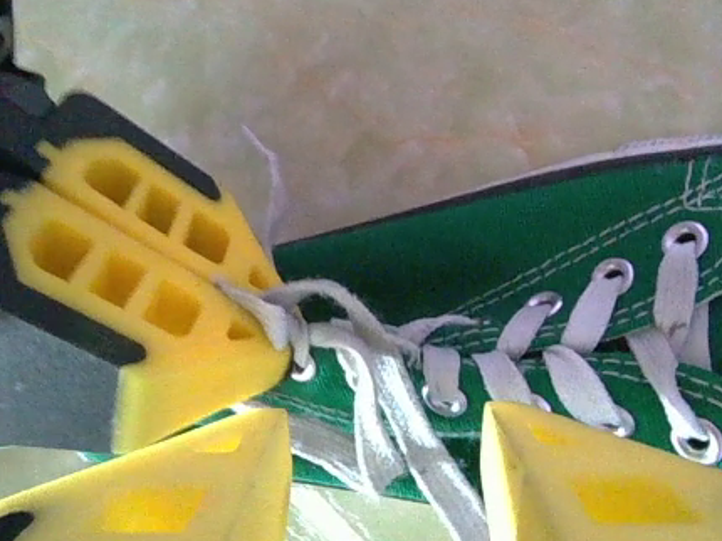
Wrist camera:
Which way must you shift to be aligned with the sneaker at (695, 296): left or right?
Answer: The sneaker at (695, 296) lies to the gripper's right.
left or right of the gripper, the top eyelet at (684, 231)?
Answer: The lateral correction needed for the top eyelet at (684, 231) is to the right.
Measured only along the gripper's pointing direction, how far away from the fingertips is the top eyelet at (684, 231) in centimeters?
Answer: Counting only the direction the gripper points, the top eyelet at (684, 231) is ahead of the jaw tips by 5.3 centimeters.
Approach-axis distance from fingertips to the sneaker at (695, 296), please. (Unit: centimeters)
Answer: Looking down the gripper's axis, the fingertips are behind the sneaker at (695, 296) by 4.1 centimeters.
